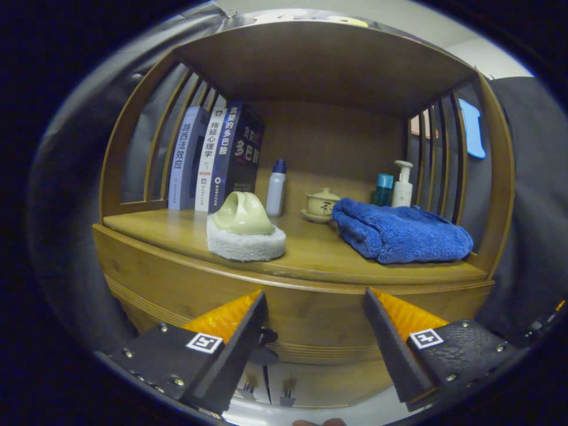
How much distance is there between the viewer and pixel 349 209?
0.884 feet

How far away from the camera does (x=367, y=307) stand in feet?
0.40

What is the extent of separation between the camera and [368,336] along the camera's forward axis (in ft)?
0.42

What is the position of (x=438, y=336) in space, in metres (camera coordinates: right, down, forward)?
(0.068, 0.066, 0.049)

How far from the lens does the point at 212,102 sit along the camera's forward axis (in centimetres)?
41.8

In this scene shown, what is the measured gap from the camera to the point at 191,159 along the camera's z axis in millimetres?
366

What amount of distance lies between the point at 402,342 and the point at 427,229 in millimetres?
161

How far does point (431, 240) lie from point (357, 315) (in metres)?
0.12

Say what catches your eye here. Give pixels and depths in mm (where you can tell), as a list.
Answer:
- blue cap (280, 165): 417 mm
- lidded tea cup (322, 204): 386 mm
- folded blue towel (402, 232): 165 mm
- top shelf (322, 59)
- pump bottle (403, 184): 373 mm

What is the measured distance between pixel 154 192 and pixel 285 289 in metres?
0.34

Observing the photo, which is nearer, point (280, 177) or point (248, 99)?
point (280, 177)

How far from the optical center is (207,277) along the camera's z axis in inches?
5.74

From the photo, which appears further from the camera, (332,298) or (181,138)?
(181,138)

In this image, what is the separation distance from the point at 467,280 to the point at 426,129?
0.42 m

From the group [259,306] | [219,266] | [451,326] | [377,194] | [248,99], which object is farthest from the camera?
[248,99]

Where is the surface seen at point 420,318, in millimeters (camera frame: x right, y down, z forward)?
(77, 71, 75)

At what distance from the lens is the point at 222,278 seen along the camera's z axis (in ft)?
0.47

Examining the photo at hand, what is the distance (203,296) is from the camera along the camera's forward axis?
14.7 cm
